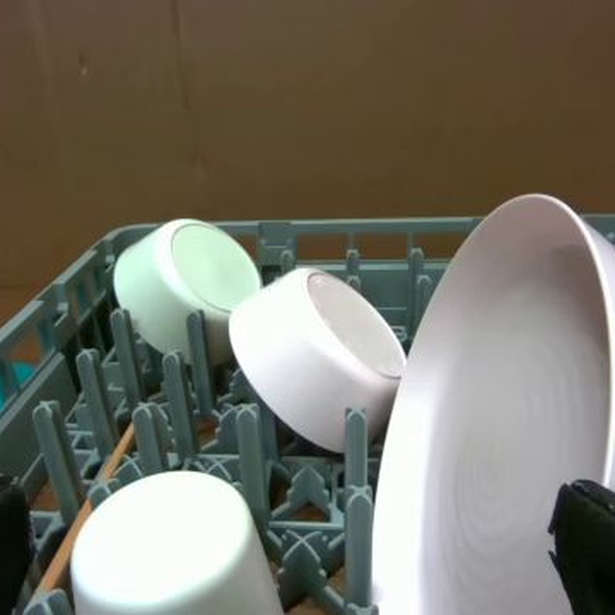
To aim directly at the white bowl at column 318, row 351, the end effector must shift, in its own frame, down.
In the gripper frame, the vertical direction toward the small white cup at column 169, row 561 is down.
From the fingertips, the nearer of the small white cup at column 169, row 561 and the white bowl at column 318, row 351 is the small white cup.
